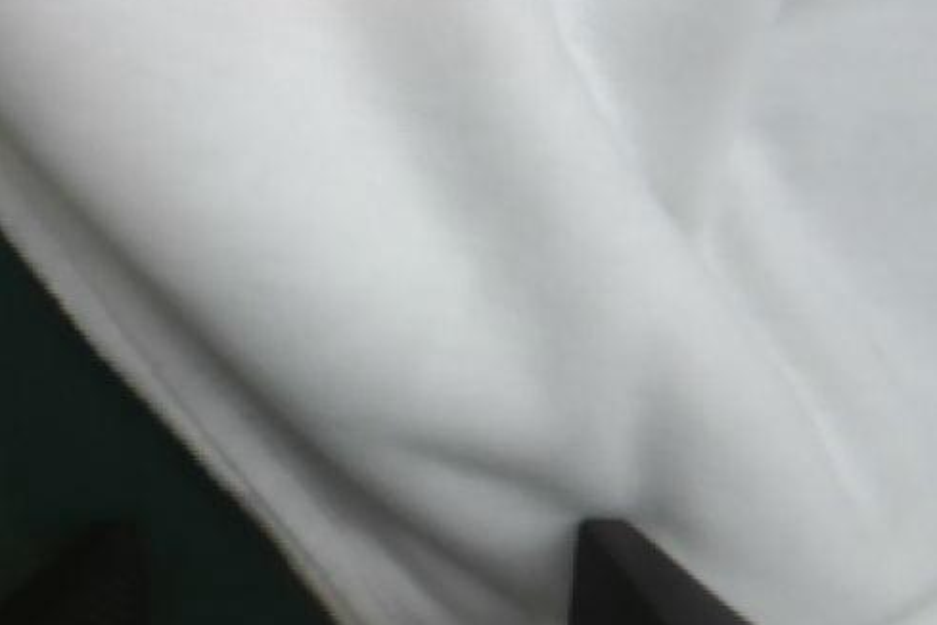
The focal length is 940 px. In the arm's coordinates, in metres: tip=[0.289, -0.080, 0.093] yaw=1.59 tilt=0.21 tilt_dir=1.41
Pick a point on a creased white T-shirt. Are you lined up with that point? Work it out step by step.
Creased white T-shirt: at (487, 236)
Where the gripper would land: (366, 575)
Gap right in the image ≈ 0.015 m
Gap up in the image ≈ 0.044 m
Image right, in the arm's axes = (cos(yaw), sin(yaw)) = (cos(1.59), sin(1.59)) = (-0.019, 1.000)
Image up, in the arm's axes = (-sin(yaw), cos(yaw)) = (-1.000, -0.019)
Move = gap right * image right + gap up * image up = 0.015 * (-0.019, 1.000) + 0.044 * (-1.000, -0.019) = (-0.044, 0.014) m
Target = tip + move = (0.289, -0.080) + (-0.044, 0.014) = (0.245, -0.066) m
Distance to move = sqrt((-0.044)^2 + 0.014^2) = 0.046 m
Lined up (within 0.02 m)? 0.046 >= 0.02, so no
